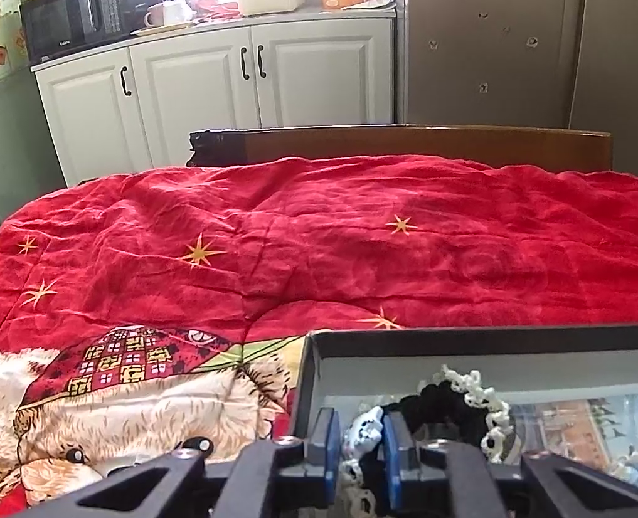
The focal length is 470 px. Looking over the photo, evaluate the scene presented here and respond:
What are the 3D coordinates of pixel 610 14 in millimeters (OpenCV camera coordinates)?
(719, -657, 905)

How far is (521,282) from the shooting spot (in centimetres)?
25.9

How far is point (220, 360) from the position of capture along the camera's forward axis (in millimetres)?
230

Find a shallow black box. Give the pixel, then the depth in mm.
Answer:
(554, 333), 178 mm

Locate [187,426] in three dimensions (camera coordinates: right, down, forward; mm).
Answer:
(-62, 75, 198)

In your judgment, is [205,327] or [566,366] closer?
[566,366]

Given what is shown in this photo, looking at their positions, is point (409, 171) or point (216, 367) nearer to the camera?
point (216, 367)

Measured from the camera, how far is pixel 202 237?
0.308m

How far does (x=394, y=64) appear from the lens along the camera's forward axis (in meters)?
1.404

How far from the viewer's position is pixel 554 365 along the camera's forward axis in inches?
7.18

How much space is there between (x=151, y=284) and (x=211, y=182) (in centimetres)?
12.1

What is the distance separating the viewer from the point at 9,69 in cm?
149.3

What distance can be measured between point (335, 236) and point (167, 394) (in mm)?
146

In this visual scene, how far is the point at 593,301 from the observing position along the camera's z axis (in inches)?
9.49

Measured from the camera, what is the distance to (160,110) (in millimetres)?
1565

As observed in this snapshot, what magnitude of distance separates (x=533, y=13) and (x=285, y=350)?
111.5 cm

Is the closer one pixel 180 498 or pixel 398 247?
pixel 180 498

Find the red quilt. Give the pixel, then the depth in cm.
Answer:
(366, 236), 29.7 cm

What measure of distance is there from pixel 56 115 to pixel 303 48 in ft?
3.328
